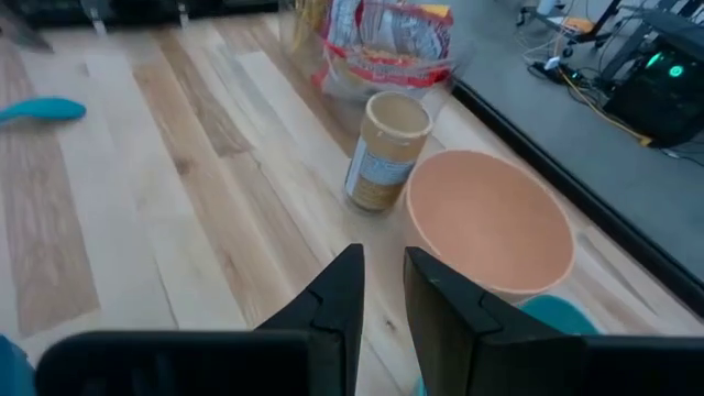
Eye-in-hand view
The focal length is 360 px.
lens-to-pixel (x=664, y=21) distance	2.32 meters.
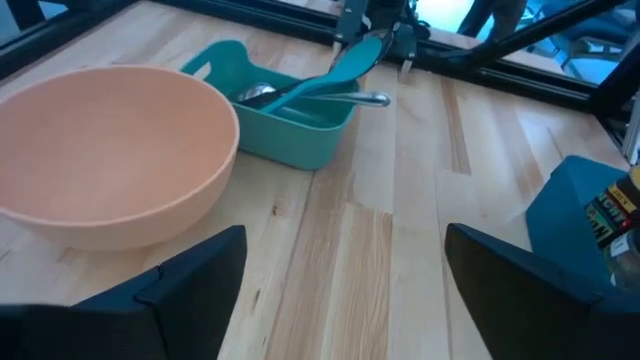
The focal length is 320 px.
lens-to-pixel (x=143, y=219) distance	0.17 meters.
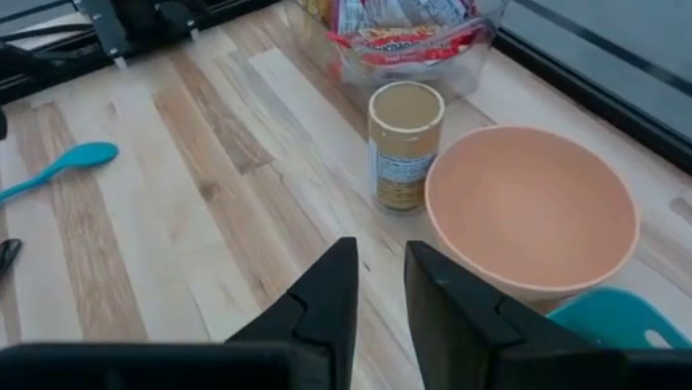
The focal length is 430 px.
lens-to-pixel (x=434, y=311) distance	0.08 meters.
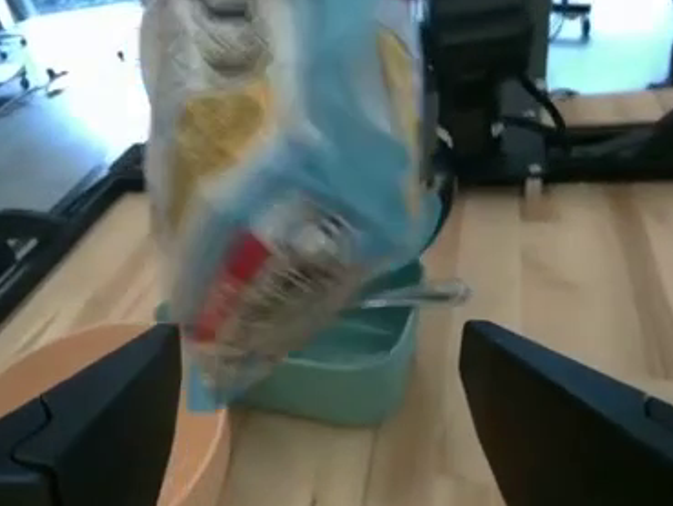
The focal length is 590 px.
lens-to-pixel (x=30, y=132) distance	3.32 meters.
